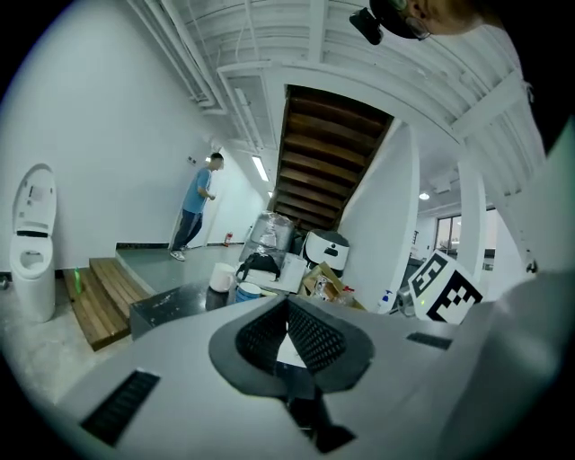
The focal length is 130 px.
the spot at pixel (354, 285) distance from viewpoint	133 cm
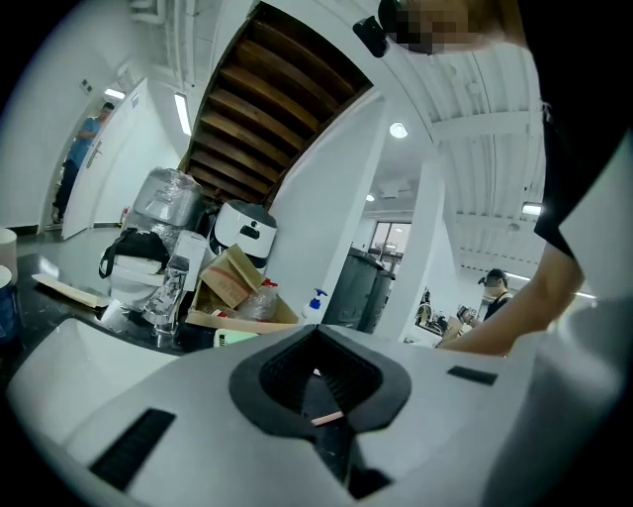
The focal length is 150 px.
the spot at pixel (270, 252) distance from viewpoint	159 cm
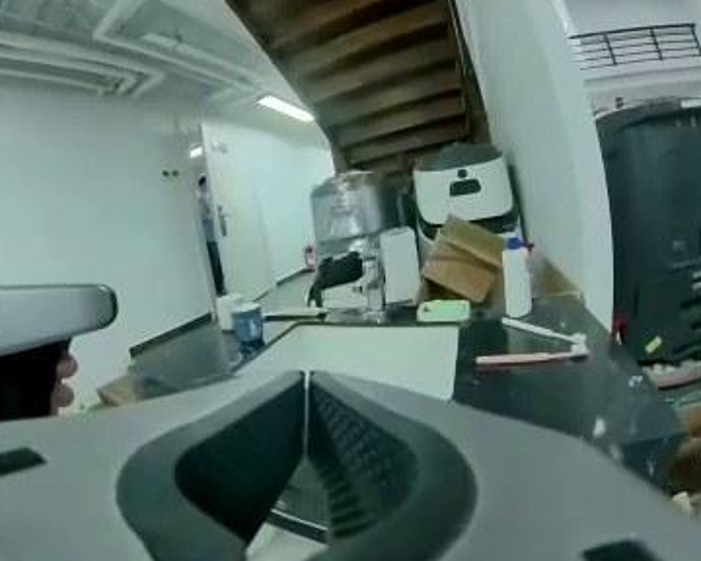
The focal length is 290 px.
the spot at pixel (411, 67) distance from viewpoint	174 cm
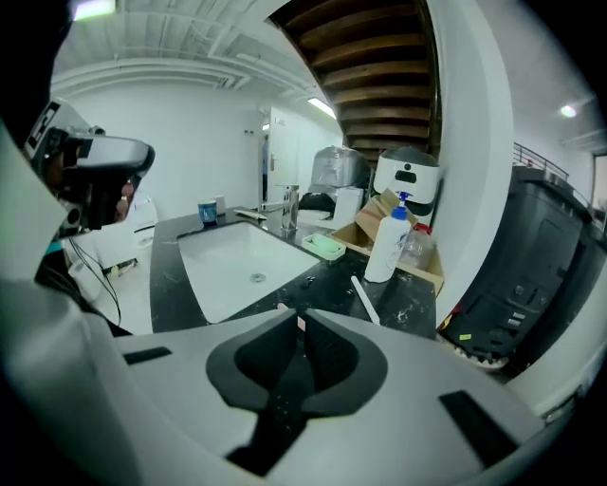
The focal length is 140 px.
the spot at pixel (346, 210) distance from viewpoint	104 cm
